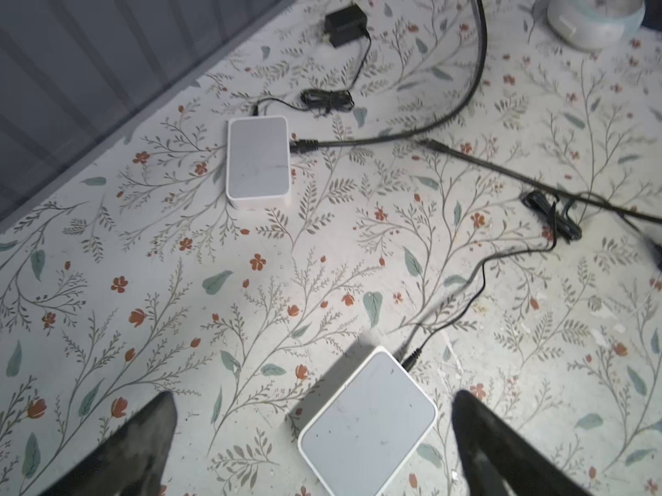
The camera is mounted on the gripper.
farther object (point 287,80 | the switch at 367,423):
Point 287,80.
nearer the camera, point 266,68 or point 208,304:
Point 208,304.
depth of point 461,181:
33 cm.
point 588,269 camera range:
31 cm.
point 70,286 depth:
27 cm.
